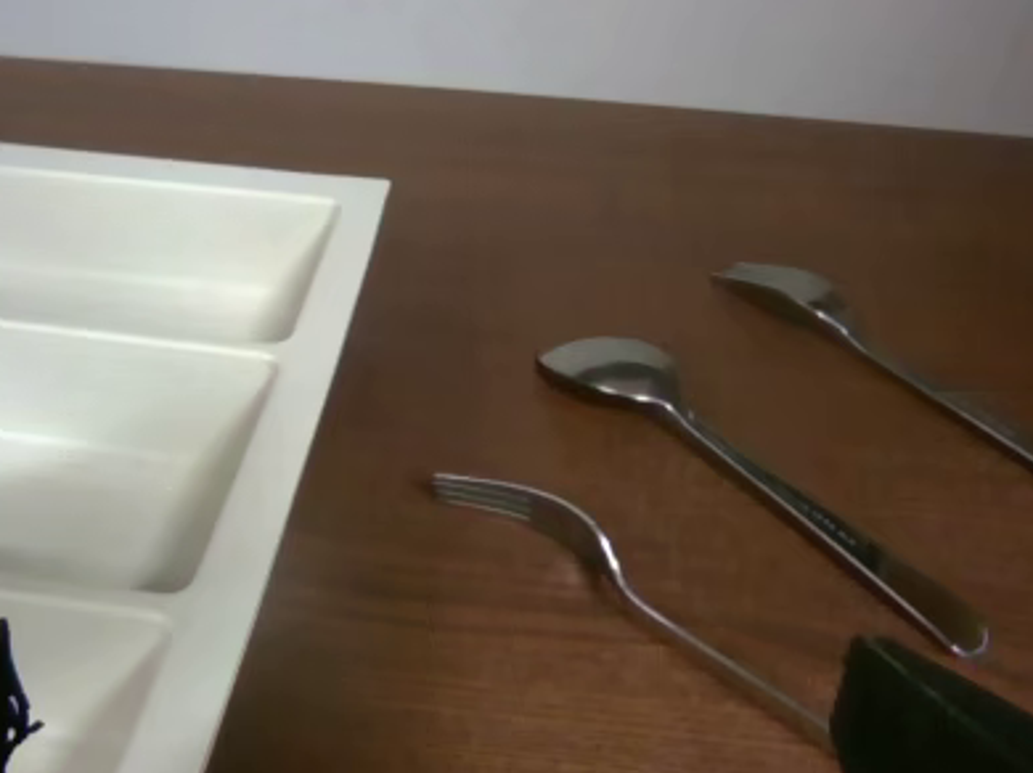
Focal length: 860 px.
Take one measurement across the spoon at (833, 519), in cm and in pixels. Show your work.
Actual size: about 17.9 cm
Opposite edges: (569, 341), (982, 619)
Size in pixels = sqrt((982 - 569)^2 + (619 - 341)^2) = 498 px
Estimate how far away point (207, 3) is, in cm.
56.8
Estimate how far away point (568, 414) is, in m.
0.35
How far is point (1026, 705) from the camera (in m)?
0.26
